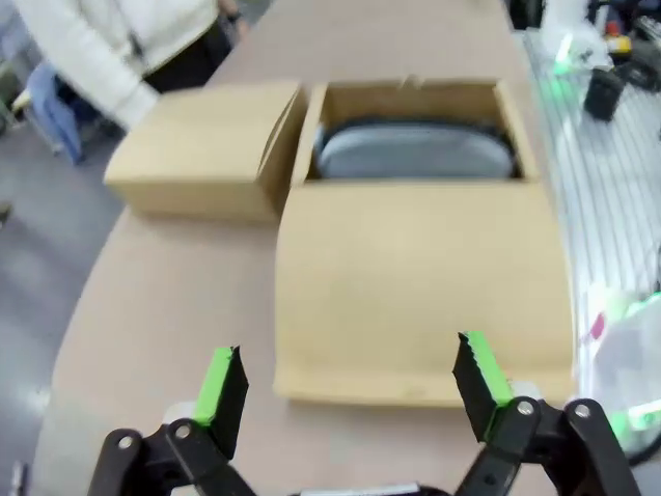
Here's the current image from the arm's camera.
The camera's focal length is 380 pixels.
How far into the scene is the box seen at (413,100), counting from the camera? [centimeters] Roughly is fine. Estimated at 46 cm.
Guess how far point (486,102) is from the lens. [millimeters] It's 433 mm away.
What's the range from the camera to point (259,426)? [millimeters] Roughly 326 mm.
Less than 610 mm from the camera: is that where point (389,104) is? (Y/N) Y
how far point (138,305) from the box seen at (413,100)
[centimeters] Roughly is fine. approx 43 cm
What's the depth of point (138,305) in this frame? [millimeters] Point (138,305) sits about 421 mm away.
